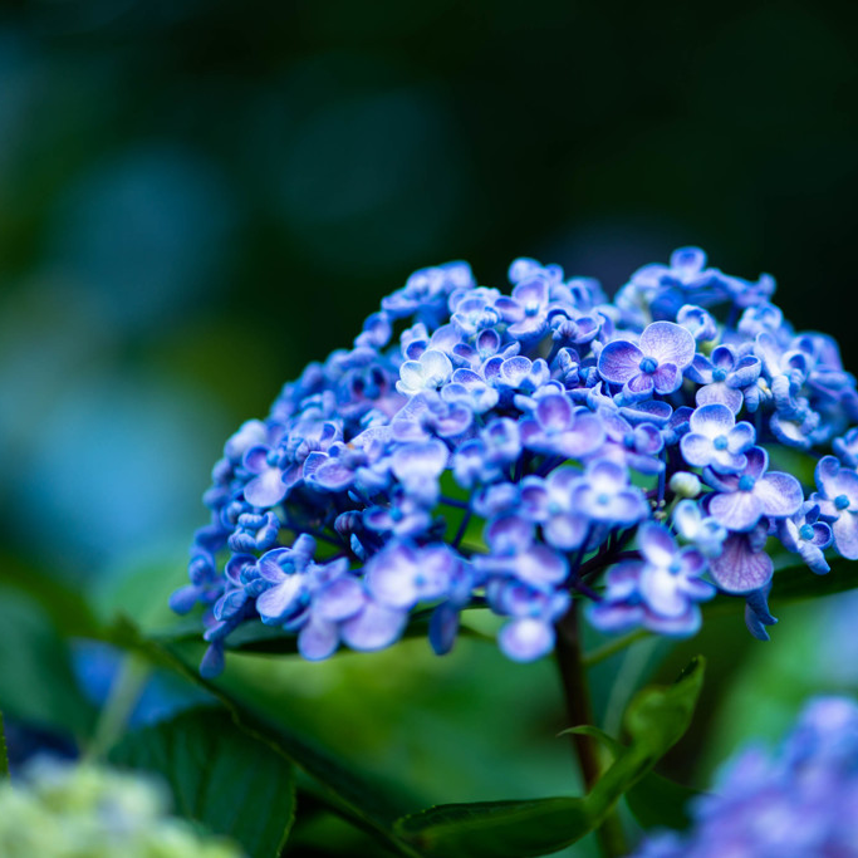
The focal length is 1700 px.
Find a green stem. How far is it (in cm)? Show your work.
Pixel: (119, 705)
Edge pixels: (93, 759), (141, 656)
Size in pixels = √((141 − 93)² + (759 − 656)²) = 114 px
Physical size ≈ 2.7 cm
Distance = focal length × physical size / size in pixels = 1700 × 2.7 / 114 = 40.3 cm
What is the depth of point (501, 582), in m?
0.289
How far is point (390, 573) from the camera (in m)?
0.291
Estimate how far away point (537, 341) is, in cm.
32.5
